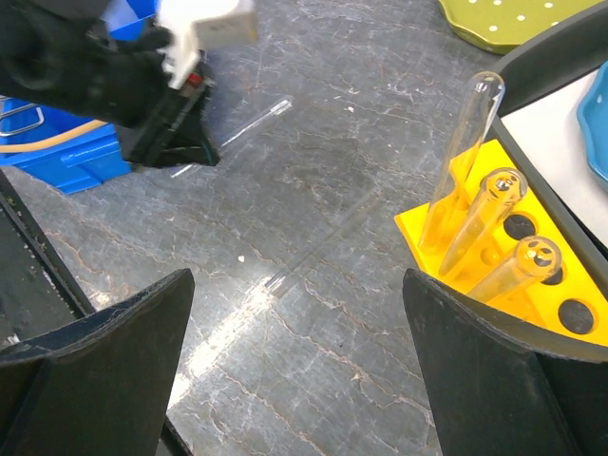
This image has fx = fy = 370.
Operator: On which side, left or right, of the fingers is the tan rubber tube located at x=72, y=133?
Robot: left
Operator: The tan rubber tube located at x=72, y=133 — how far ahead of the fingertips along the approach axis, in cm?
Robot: 21 cm
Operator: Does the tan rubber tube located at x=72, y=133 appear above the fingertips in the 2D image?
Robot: yes
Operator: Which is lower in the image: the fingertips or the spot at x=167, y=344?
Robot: the spot at x=167, y=344
